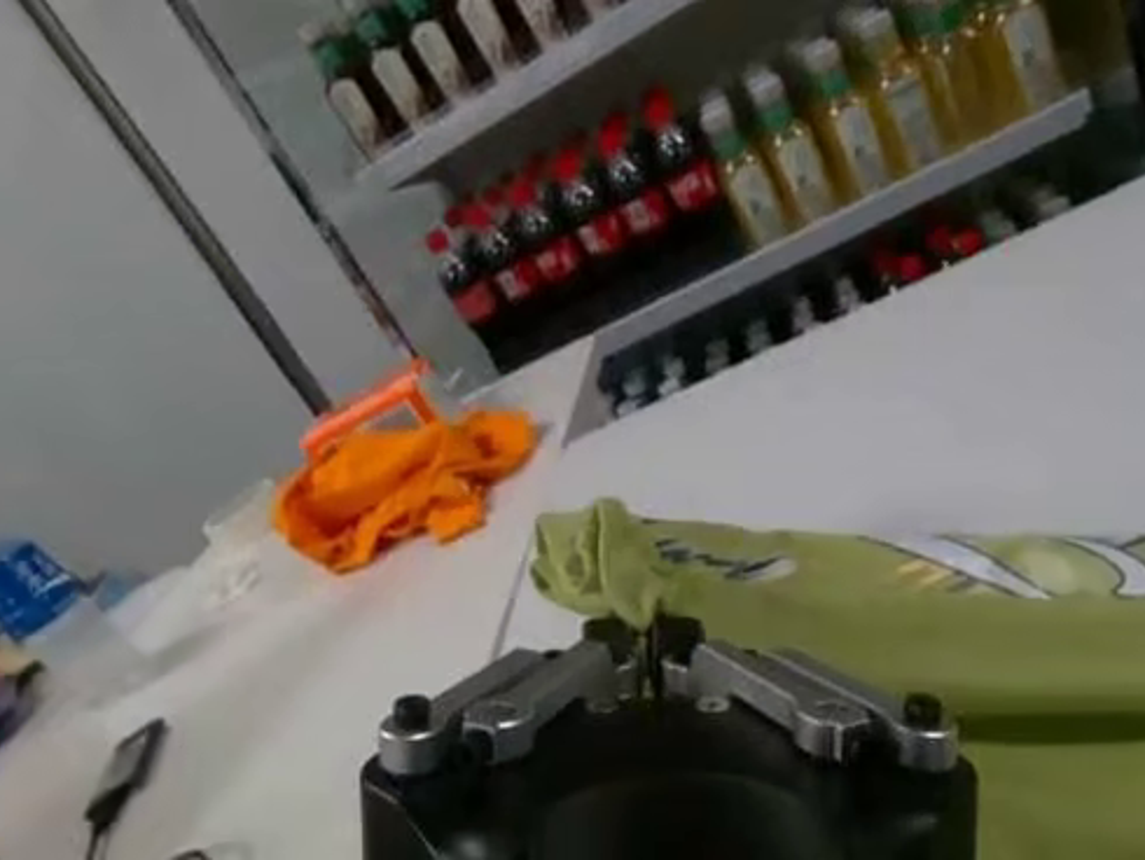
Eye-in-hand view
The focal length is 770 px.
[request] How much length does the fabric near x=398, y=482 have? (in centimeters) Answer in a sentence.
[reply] The longest side of the fabric near x=398, y=482 is approximately 24.9 cm.
